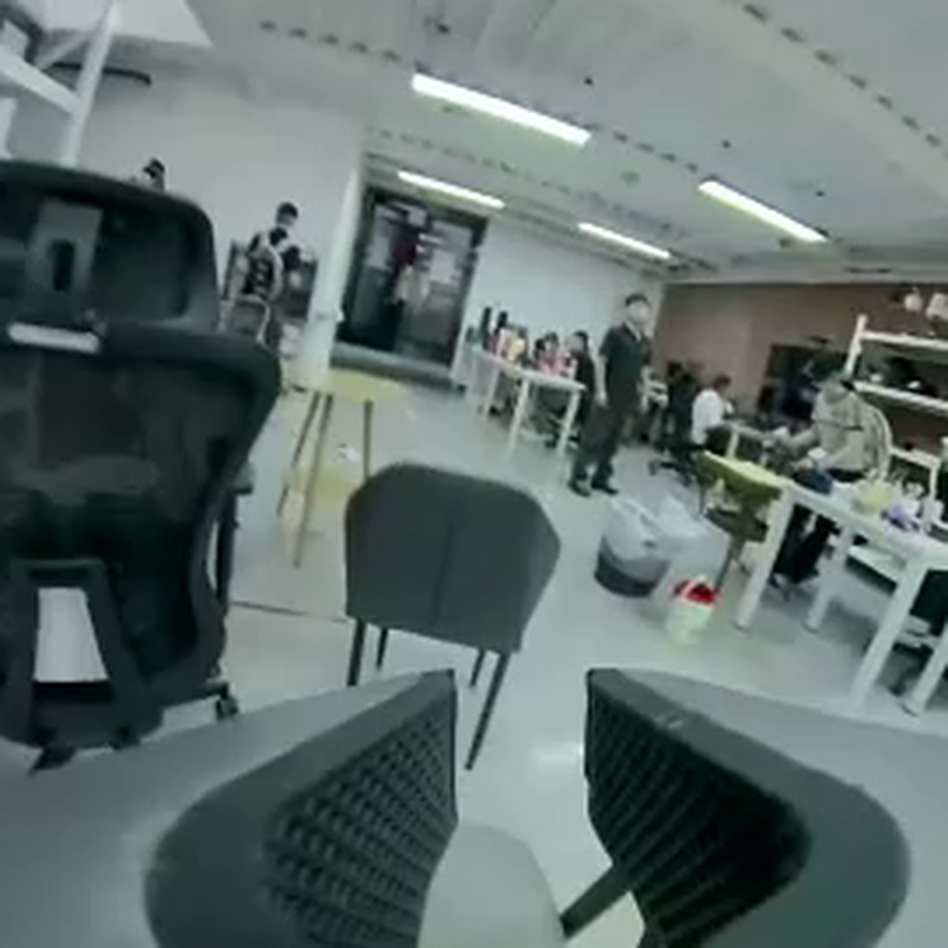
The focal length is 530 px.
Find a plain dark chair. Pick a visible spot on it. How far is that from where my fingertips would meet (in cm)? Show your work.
Where the fingertips would meet: at (559, 667), depth ≈ 11.0 cm
Plain dark chair: at (453, 550), depth ≈ 98.3 cm
Ahead = object depth − fingertip depth = 98.3 − 11.0 = 87.3 cm
Right of the fingertips ≈ -14.1 cm
Down from the fingertips ≈ 18.7 cm
Distance = √(ahead² + right² + down²) = √(87.3² + (-14.1)² + 18.7²) = 90.4 cm
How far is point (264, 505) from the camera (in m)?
2.395
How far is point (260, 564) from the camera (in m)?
1.889
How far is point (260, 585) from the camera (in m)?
1.753
